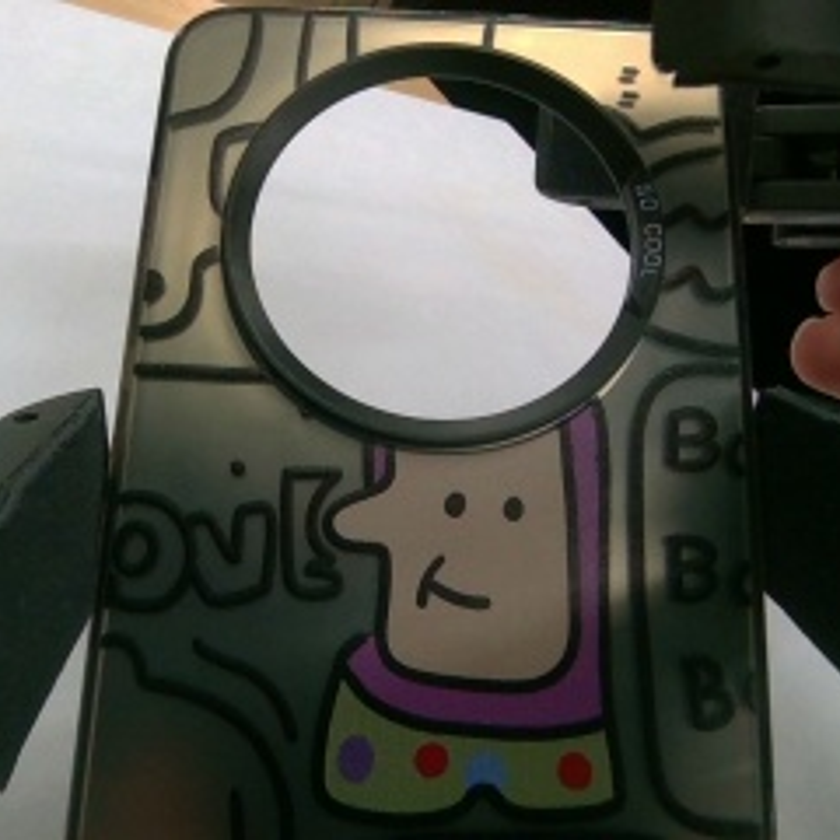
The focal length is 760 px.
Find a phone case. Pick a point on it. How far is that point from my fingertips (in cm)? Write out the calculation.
Where the fingertips would meet: pixel (411, 470), depth ~ 11.4 cm
Phone case: pixel (432, 635), depth ~ 8.7 cm
Forward = object depth - fingertip depth = 8.7 - 11.4 = -2.7 cm
Right of the fingertips ~ 0.0 cm
Down from the fingertips ~ 1.7 cm
Straight-line distance = sqrt(forward**2 + right**2 + down**2) = sqrt((-2.7)**2 + 0.0**2 + 1.7**2) = 3.2 cm
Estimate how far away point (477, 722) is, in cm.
8.5
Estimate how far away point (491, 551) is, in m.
0.089
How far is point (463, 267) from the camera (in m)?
0.335
